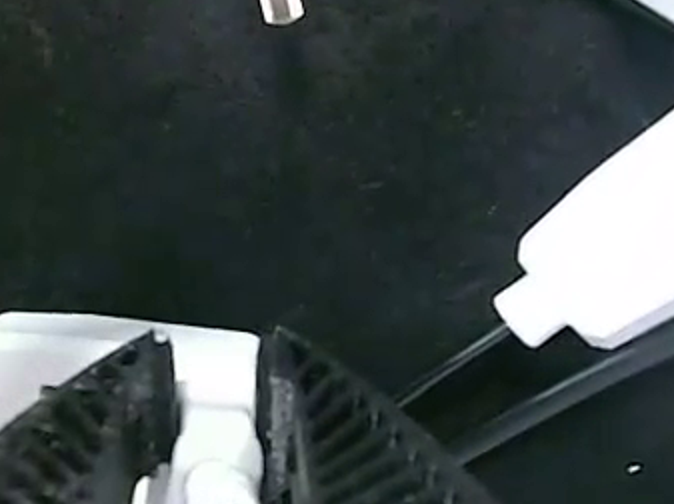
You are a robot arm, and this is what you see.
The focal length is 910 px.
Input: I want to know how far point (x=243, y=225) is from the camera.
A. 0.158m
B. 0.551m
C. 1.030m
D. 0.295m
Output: A.
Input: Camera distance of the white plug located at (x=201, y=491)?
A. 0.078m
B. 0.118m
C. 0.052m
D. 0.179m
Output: B.
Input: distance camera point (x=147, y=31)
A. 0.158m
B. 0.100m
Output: A.
